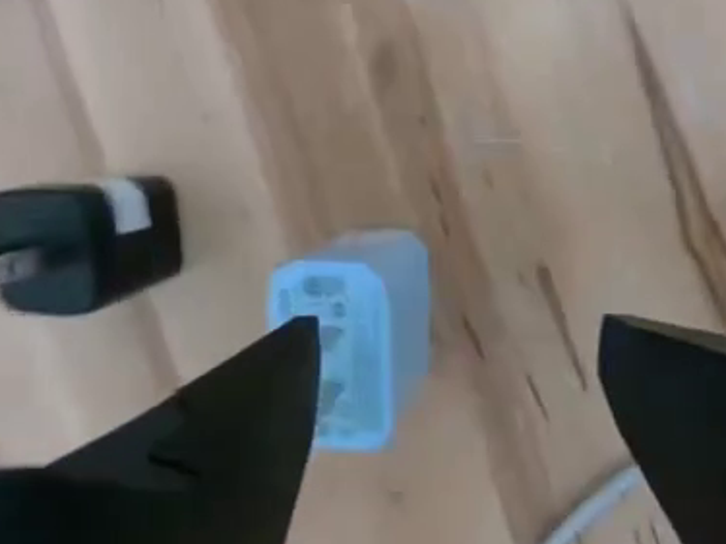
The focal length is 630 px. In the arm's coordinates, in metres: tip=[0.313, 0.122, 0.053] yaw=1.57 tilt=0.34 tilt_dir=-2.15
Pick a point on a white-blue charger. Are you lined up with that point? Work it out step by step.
White-blue charger: at (355, 335)
Going straight down, the gripper lands at: (505, 266)
Offset right in the image ≈ -0.024 m
Offset up in the image ≈ -0.006 m
Image right, in the arm's axes = (cos(yaw), sin(yaw)) = (cos(1.57), sin(1.57)) = (0.001, 1.000)
Image up, in the arm's axes = (-sin(yaw), cos(yaw)) = (-1.000, 0.001)
Move = offset right · image right + offset up · image up = -0.024 · (0.001, 1.000) + (-0.006) · (-1.000, 0.001) = (0.006, -0.024) m
Target = tip + move = (0.313, 0.122) + (0.006, -0.024) = (0.319, 0.098) m
Length of the move = √(0.006² + (-0.024)²) = 0.025 m
Lined up (within 0.02 m)? 0.025 ≥ 0.02, so no
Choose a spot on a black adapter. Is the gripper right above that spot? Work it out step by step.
Black adapter: at (78, 244)
Going straight down, the gripper lands at: (505, 266)
Offset right in the image ≈ -0.096 m
Offset up in the image ≈ 0.008 m
Image right, in the arm's axes = (cos(yaw), sin(yaw)) = (cos(1.57), sin(1.57)) = (0.001, 1.000)
Image up, in the arm's axes = (-sin(yaw), cos(yaw)) = (-1.000, 0.001)
Move = offset right · image right + offset up · image up = -0.096 · (0.001, 1.000) + 0.008 · (-1.000, 0.001) = (-0.008, -0.096) m
Target = tip + move = (0.313, 0.122) + (-0.008, -0.096) = (0.305, 0.026) m
Length of the move = √((-0.008)² + (-0.096)²) = 0.096 m
Lined up (within 0.02 m)? 0.096 ≥ 0.02, so no
